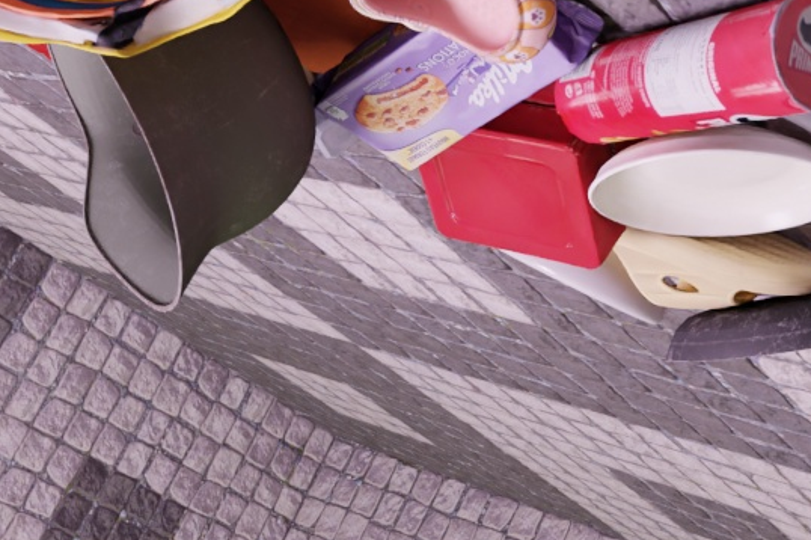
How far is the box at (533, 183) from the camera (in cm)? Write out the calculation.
Edges: (418, 169), (599, 169)
True size ≈ 13.9 cm
Size in the image = 599 - 418 = 181 px
Focal length ≈ 1380 px
Distance from the camera = focal length · true size / size in the image = 1380 · 13.9 / 181 = 106.0 cm
